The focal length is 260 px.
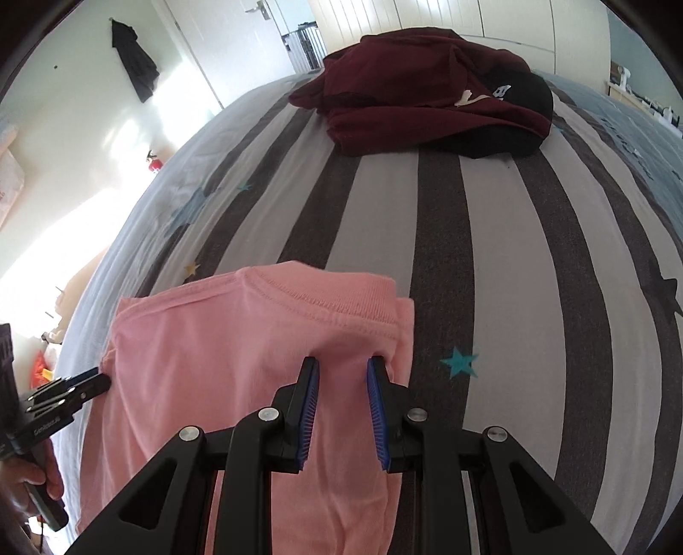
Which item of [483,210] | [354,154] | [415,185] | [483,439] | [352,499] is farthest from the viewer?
[354,154]

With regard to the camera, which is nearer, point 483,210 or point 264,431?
point 264,431

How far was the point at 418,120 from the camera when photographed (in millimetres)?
209

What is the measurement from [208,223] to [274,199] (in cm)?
8.5

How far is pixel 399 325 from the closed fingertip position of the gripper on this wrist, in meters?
0.04

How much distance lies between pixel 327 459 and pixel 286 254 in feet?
0.49

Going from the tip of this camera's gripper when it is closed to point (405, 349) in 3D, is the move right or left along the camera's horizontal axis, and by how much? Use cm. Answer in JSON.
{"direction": "right", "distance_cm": 3.2}

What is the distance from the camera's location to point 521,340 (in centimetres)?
12.2

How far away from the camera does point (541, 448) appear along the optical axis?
9.0 centimetres

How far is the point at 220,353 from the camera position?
16.8cm

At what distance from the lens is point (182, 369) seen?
17.3cm

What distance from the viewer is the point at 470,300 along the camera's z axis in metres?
0.14

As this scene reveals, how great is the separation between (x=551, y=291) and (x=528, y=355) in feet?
0.16

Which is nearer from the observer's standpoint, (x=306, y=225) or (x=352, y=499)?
(x=352, y=499)

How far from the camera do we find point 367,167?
237mm

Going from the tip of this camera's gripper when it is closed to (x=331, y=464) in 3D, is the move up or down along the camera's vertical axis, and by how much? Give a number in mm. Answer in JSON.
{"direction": "down", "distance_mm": 47}

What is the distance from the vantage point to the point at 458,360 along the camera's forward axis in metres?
0.13

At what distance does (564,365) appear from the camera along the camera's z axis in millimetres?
106

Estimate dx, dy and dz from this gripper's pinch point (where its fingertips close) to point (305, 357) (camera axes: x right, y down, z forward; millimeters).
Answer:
(-20, -5, 2)

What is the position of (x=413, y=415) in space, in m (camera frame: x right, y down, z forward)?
(0.024, 0.039, 0.079)

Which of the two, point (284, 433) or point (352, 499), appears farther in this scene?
point (352, 499)

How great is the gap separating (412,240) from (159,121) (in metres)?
2.20

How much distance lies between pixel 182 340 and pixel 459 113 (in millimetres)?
327

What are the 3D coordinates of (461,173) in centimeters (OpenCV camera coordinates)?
(10.7, -11.1, 20.1)

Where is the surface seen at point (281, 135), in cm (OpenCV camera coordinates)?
(-8.9, -23.8, 33.0)

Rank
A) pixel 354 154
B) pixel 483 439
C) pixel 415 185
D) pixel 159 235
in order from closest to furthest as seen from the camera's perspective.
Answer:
1. pixel 483 439
2. pixel 415 185
3. pixel 354 154
4. pixel 159 235

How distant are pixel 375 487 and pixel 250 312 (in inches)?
5.12
